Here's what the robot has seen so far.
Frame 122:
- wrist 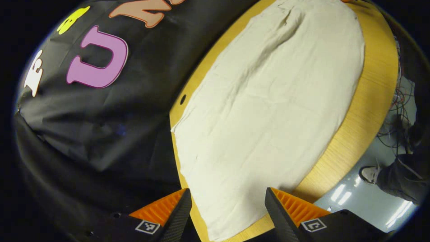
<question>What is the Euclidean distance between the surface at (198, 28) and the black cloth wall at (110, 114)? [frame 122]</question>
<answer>622 millimetres</answer>
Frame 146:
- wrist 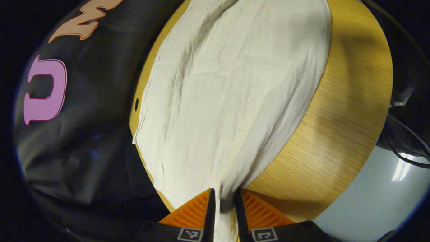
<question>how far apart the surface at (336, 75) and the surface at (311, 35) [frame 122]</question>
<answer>117 millimetres</answer>
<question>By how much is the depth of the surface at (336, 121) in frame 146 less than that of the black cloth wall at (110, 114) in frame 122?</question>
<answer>479 millimetres</answer>
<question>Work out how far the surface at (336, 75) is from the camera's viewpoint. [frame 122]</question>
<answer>131 millimetres</answer>
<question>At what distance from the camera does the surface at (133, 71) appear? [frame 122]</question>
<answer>540 millimetres</answer>
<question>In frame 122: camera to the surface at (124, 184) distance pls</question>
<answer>584 millimetres</answer>
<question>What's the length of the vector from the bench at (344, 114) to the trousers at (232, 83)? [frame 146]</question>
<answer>113 millimetres</answer>
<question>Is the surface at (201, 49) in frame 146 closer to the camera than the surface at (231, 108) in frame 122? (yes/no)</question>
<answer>yes</answer>
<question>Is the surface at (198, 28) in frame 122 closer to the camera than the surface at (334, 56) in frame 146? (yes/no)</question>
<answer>no</answer>
